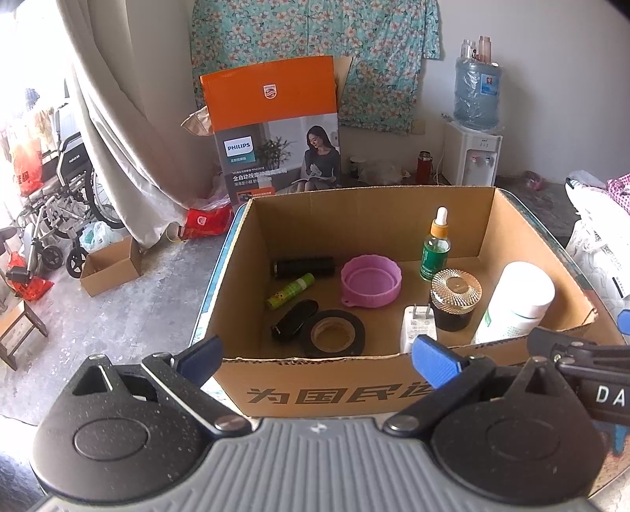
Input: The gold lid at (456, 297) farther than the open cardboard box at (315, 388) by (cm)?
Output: That's about 8.7 cm.
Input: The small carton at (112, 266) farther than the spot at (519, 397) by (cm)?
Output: That's about 105.4 cm.
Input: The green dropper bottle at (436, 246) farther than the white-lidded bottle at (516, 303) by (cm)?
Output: That's about 13.6 cm.
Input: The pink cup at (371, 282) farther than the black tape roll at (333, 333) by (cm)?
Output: That's about 5.2 cm.
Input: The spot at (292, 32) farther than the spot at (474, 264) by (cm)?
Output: That's about 80.4 cm.
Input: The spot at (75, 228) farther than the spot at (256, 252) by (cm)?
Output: That's about 95.5 cm.
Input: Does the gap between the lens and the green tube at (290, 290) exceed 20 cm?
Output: yes
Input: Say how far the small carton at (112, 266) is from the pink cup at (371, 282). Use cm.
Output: I'd say 125.2 cm.
